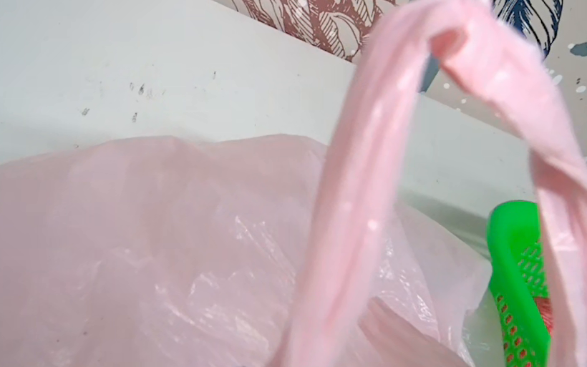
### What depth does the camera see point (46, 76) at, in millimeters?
380

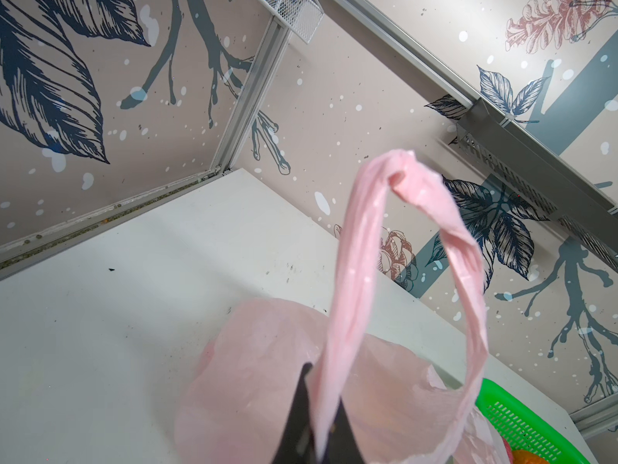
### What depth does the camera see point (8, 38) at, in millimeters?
215

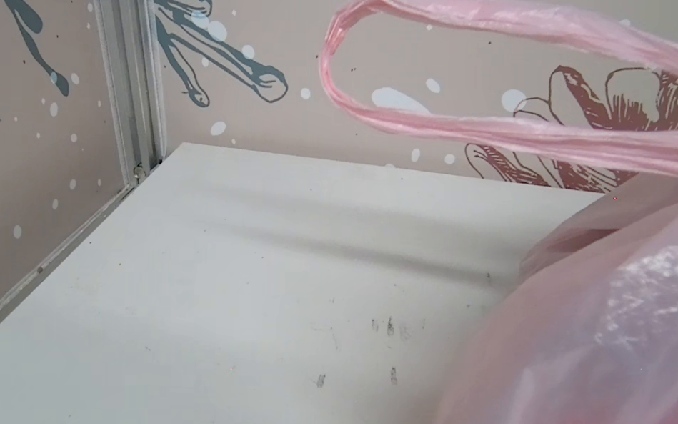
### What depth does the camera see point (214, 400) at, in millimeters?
240

